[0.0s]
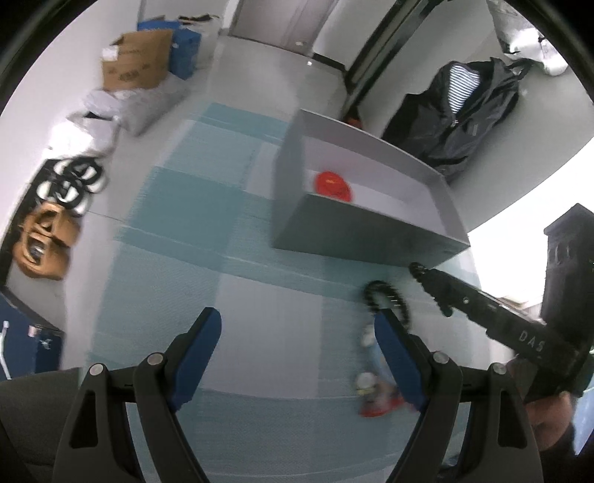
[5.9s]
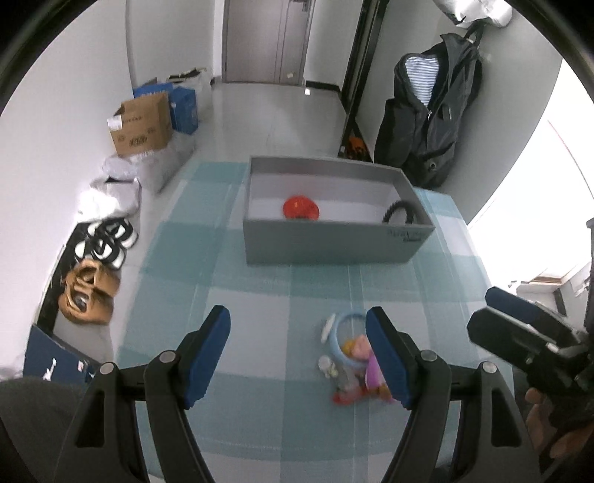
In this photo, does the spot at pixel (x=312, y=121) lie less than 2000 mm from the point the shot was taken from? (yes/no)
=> Yes
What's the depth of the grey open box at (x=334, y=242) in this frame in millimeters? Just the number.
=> 200
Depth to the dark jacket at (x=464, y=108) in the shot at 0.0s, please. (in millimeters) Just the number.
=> 322
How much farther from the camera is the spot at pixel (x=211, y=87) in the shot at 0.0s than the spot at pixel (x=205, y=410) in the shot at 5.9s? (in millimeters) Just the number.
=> 757
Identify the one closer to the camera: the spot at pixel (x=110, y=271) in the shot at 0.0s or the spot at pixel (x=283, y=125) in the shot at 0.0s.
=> spot at pixel (x=110, y=271) in the shot at 0.0s
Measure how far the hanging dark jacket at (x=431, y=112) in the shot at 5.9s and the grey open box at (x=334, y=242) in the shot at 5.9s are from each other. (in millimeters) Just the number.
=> 436
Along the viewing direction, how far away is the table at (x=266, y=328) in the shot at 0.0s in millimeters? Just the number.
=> 140
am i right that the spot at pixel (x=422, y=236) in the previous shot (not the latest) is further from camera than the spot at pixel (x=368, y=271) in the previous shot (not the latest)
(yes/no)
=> No
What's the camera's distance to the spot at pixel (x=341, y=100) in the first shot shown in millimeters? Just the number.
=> 1324
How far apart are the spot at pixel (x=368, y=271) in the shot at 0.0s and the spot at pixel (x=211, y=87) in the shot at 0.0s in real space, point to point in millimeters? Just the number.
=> 1230
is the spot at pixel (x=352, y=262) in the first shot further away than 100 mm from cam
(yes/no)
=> Yes
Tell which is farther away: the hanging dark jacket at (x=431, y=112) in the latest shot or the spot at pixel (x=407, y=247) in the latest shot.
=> hanging dark jacket at (x=431, y=112) in the latest shot
